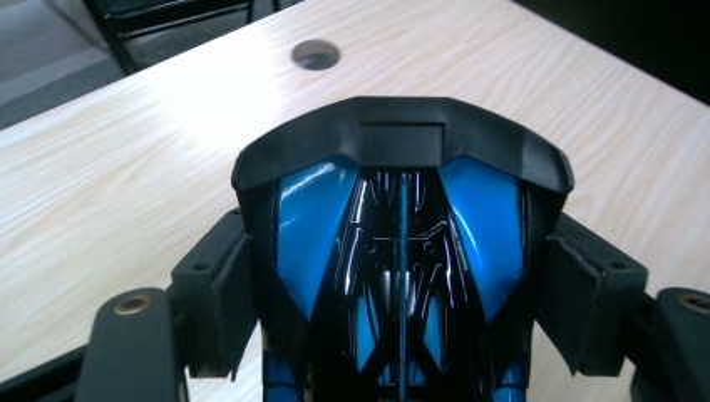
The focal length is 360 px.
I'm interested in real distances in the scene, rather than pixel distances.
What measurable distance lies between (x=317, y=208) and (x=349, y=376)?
3.5 cm

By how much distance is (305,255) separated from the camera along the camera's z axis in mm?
75

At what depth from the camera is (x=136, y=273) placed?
23.8cm

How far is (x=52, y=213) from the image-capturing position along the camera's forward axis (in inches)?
10.13

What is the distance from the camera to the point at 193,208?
0.872 ft

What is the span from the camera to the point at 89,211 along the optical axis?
0.851 ft

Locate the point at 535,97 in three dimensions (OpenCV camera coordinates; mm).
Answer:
(173, -100, 349)

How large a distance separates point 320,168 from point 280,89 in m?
0.284

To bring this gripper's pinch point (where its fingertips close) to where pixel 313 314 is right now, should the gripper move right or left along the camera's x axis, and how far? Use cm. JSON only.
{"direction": "left", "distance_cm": 1.8}

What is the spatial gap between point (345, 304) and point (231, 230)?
3.0 cm

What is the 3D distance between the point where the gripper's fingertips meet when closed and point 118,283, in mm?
208

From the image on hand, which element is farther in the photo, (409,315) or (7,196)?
(7,196)

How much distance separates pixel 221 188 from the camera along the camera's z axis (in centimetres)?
27.6

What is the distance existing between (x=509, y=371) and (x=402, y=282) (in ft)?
0.100

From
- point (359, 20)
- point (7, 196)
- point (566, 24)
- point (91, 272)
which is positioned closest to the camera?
point (91, 272)

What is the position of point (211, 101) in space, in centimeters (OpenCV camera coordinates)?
(-12.8, -8.9, 32.2)

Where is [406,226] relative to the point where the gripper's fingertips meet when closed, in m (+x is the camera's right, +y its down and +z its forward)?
(0.001, -0.002, -0.039)

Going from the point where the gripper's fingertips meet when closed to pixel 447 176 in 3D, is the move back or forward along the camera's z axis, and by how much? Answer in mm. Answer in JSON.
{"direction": "back", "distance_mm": 40}

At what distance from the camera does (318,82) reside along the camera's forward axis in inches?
13.48

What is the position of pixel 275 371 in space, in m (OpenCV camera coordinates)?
(-0.017, 0.035, 0.075)

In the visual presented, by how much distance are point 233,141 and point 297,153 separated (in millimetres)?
248

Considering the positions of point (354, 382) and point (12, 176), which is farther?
point (12, 176)

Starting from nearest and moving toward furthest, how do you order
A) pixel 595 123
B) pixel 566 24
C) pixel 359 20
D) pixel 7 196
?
pixel 7 196 < pixel 595 123 < pixel 359 20 < pixel 566 24

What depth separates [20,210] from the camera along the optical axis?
0.843ft

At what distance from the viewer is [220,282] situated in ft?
0.213

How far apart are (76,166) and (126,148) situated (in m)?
0.037

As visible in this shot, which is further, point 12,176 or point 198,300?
point 12,176
